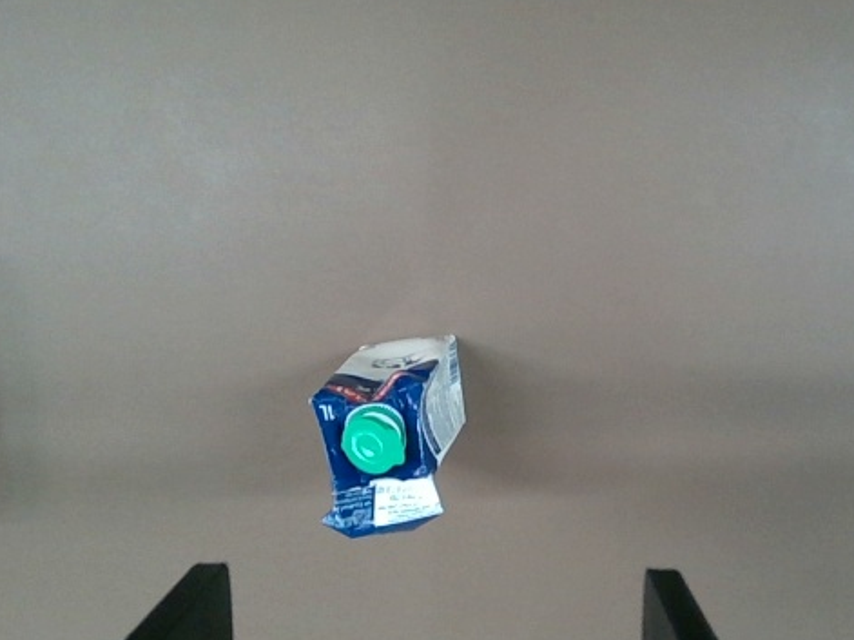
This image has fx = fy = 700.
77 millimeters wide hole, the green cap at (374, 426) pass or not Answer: Yes.
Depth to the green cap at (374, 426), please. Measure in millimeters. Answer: ~359 millimeters.
